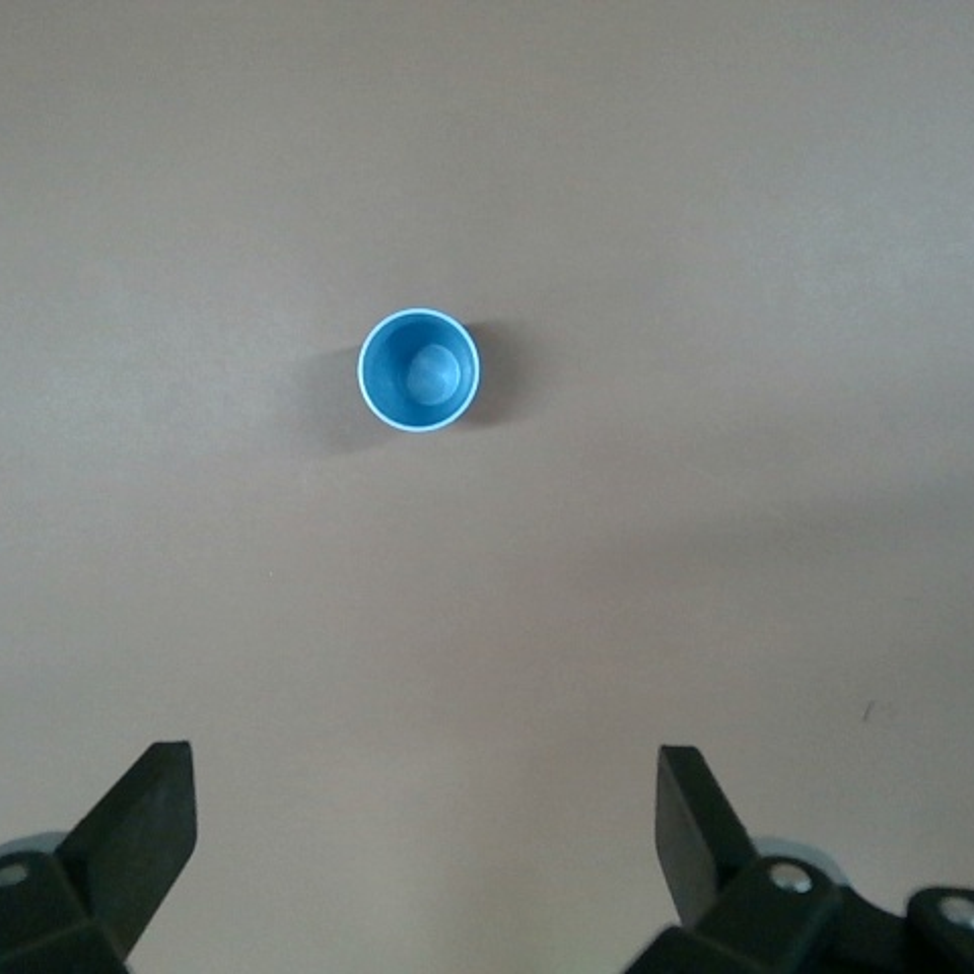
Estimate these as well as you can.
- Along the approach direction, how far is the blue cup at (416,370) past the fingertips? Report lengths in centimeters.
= 43.0
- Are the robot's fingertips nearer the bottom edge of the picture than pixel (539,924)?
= no
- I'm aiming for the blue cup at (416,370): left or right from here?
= left
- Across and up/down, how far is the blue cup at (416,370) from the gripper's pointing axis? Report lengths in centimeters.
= left by 3.3 / up by 11.8
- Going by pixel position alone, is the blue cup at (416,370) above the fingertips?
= yes
